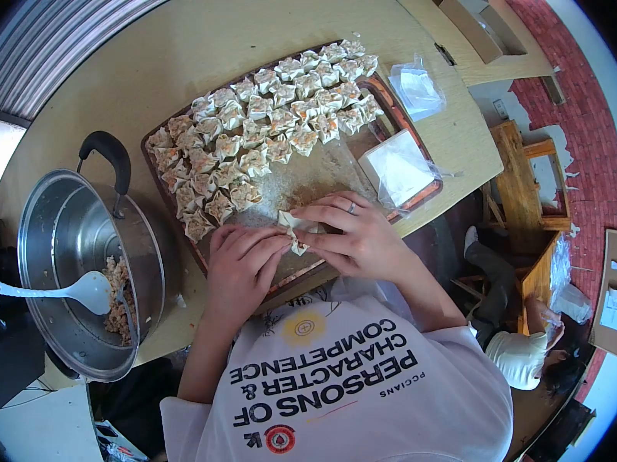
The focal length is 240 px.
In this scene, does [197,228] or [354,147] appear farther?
[354,147]

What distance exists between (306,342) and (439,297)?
8.29 inches

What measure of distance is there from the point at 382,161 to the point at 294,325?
229mm

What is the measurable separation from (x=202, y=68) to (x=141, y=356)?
19.89 inches

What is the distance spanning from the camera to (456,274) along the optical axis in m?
1.47

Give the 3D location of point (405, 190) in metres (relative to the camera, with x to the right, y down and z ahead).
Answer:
(0.127, -0.053, 0.289)

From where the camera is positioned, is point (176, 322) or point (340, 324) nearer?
point (340, 324)

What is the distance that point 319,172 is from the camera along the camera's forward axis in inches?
12.03

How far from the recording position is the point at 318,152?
30.4 cm

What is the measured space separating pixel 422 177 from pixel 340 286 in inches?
7.75

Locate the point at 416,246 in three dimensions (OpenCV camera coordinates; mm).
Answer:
(707, 98, 1426)

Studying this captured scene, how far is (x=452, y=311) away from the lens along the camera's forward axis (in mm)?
314

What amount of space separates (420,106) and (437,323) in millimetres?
357

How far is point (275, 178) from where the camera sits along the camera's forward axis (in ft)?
0.98

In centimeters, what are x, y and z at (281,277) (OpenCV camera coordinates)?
(-3.6, 6.1, 30.6)

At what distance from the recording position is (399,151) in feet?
0.93

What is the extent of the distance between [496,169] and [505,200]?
121.4cm

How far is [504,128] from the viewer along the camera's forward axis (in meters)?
0.96

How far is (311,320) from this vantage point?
0.863 ft

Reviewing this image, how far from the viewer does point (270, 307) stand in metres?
0.33
